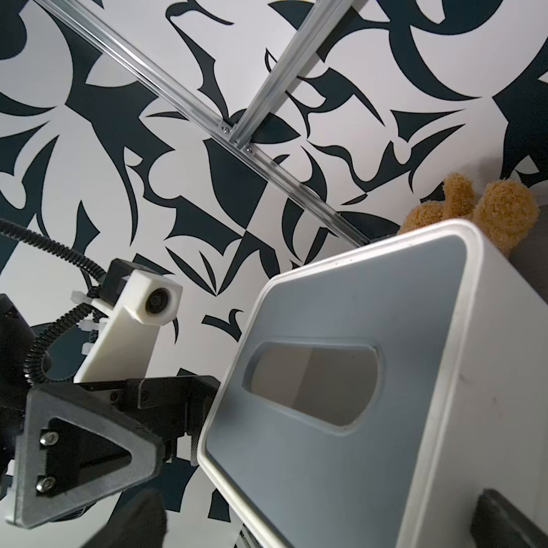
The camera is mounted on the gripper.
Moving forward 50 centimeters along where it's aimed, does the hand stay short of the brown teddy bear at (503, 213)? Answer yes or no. no
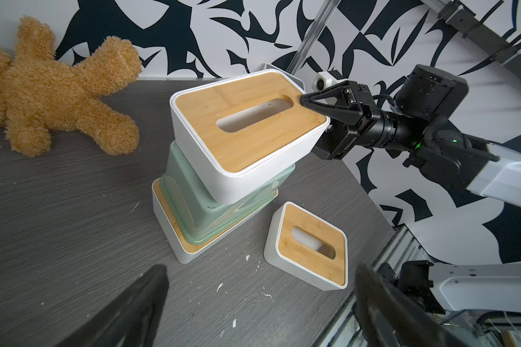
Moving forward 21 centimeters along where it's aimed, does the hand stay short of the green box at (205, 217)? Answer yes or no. no
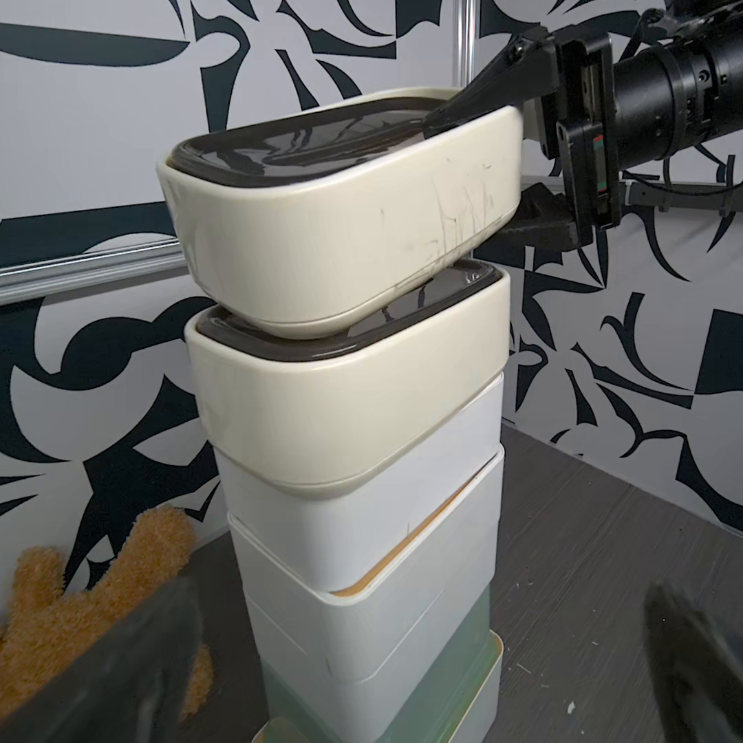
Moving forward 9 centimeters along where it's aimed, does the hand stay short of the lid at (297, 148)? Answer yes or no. yes
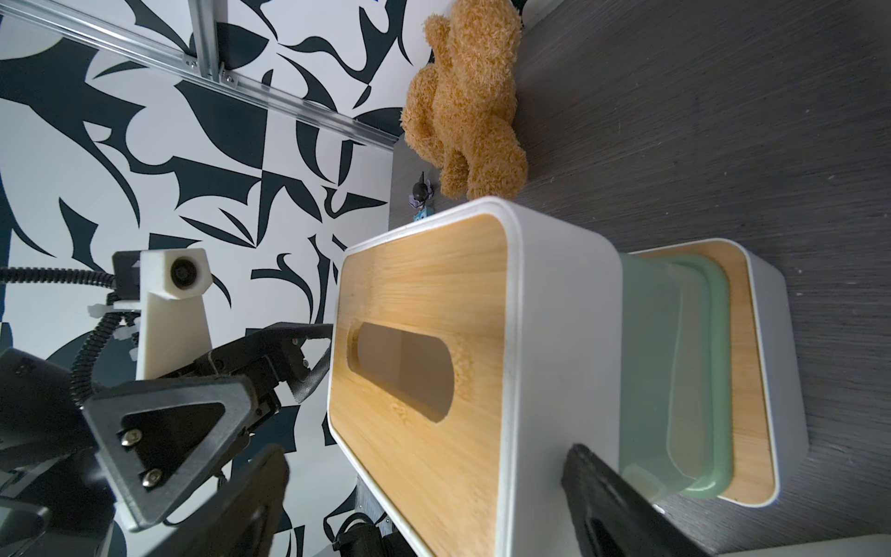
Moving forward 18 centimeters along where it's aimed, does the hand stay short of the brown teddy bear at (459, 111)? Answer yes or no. yes
